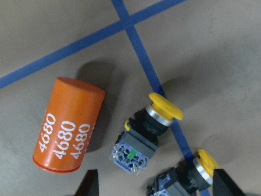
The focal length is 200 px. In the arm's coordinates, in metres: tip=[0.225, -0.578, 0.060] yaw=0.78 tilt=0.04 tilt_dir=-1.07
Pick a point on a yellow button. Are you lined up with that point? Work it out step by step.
Yellow button: at (147, 132)
Spot straight below the gripper: (155, 157)
Offset right in the image: about -0.007 m
Offset up in the image: about 0.023 m
Image right, in the arm's axes = (cos(yaw), sin(yaw)) = (cos(0.78), sin(0.78)) = (0.711, 0.703)
Image up, in the arm's axes = (-sin(yaw), cos(yaw)) = (-0.703, 0.711)
Move = offset right * image right + offset up * image up = -0.007 * (0.711, 0.703) + 0.023 * (-0.703, 0.711) = (-0.021, 0.011) m
Goal = tip + move = (0.225, -0.578) + (-0.021, 0.011) = (0.204, -0.567) m
Distance to move = sqrt((-0.021)^2 + 0.011^2) = 0.024 m
Lined up (within 0.02 m)? 0.024 >= 0.02, so no
